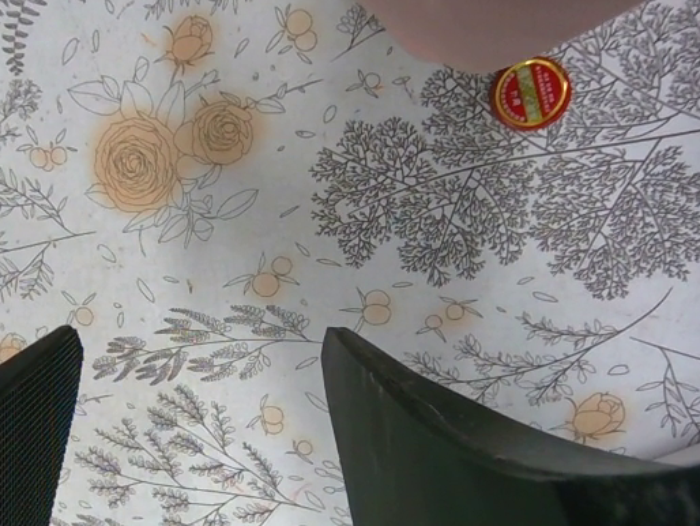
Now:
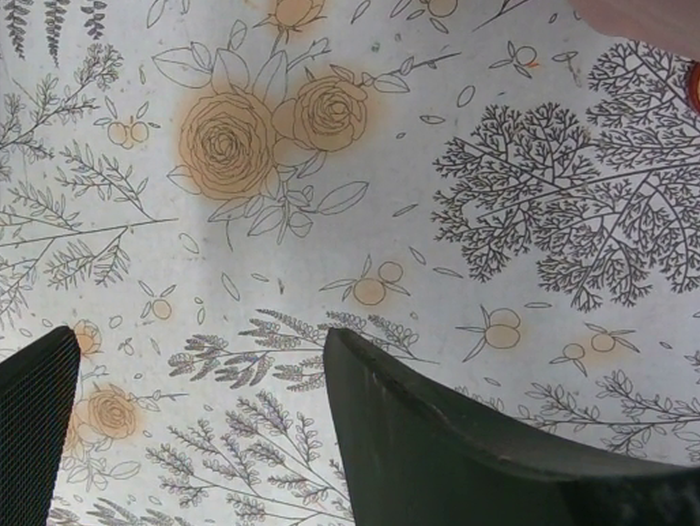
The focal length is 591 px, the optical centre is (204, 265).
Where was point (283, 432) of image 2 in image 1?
[200, 421]
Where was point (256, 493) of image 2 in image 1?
[179, 484]
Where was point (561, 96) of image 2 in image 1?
[402, 111]
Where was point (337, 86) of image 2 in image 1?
[226, 109]
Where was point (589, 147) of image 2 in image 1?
[426, 151]
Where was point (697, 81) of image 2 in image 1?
[495, 96]
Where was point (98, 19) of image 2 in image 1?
[18, 58]
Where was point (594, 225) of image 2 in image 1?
[437, 214]
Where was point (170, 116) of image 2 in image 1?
[86, 140]
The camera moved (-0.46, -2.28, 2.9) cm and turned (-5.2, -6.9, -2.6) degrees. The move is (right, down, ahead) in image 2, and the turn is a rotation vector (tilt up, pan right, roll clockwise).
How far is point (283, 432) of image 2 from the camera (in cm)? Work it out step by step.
In image 1: (200, 421)
Lens distortion: small
Without the rotation = (200, 421) rotated by (5.2, 6.9, 2.6) degrees = (265, 367)
Parallax in y = 367 - 432 = -65 px
Pixels from centre = 367 - 265 = 102 px
Depth = (focal length * move down - pixels from centre * move ahead) / parallax = (591 * (-2.28) - 102 * 2.9) / (-65) = (-1347.48 - 295.8) / (-65) = -1643.28 / (-65) = 25.3 cm
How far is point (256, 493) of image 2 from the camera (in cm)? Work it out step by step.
In image 1: (179, 484)
Lens distortion: small
Without the rotation = (179, 484) rotated by (5.2, 6.9, 2.6) degrees = (242, 425)
Parallax in y = 425 - 493 = -68 px
Pixels from centre = 425 - 265 = 160 px
Depth = (focal length * move down - pixels from centre * move ahead) / parallax = (591 * (-2.28) - 160 * 2.9) / (-68) = (-1347.48 - 464) / (-68) = -1811.48 / (-68) = 26.6 cm
